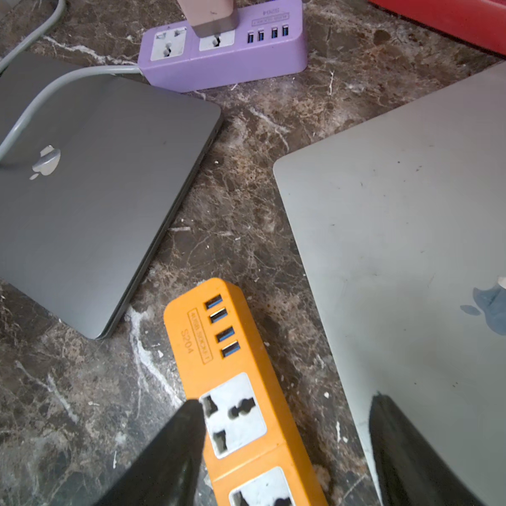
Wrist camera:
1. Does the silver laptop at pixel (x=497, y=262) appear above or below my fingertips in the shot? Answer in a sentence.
The silver laptop at pixel (x=497, y=262) appears above the fingertips in the shot.
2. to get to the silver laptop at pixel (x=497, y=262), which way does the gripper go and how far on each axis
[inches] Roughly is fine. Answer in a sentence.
Reaching the silver laptop at pixel (x=497, y=262) means the fingers travel 5 inches right, 0 inches up and 4 inches forward.
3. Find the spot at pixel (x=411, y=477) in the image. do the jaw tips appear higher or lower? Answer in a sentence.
The jaw tips are higher in the image.
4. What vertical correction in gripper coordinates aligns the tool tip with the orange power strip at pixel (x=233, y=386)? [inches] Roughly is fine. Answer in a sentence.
The up/down move of the end effector in its own frame that lines it up with the orange power strip at pixel (x=233, y=386) is 2 inches down.
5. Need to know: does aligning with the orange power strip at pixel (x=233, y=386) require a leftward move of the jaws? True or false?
true
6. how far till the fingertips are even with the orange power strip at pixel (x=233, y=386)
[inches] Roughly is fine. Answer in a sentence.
Measured along the approach axis, the fingertips are short of the orange power strip at pixel (x=233, y=386) by 2 inches.
